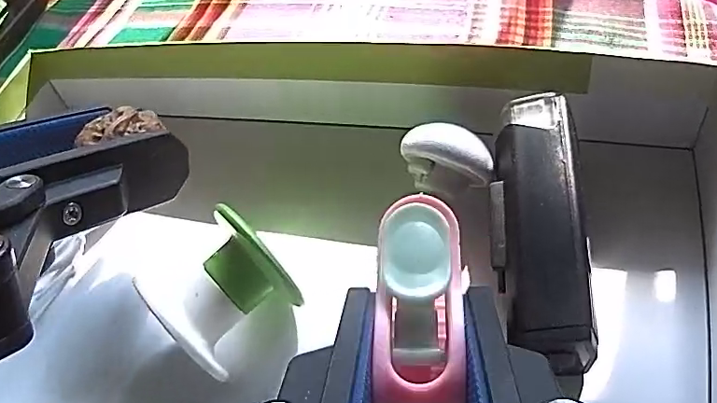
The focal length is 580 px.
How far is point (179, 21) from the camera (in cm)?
24.2
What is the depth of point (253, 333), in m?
0.14
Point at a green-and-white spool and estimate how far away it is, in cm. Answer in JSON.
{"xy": [228, 291], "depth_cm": 12.7}
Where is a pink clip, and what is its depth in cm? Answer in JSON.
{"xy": [415, 281], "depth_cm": 11.2}
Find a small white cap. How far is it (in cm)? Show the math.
Position in the image: (445, 149)
Endpoints: (403, 157), (491, 153)
Size in pixels = √((491 − 403)² + (157 − 153)²) = 88 px
Actual size ≈ 2.3 cm
Distance from the camera = focal length × actual size / size in pixels = 580 × 2.3 / 88 = 15.2 cm
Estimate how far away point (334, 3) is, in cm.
23.2
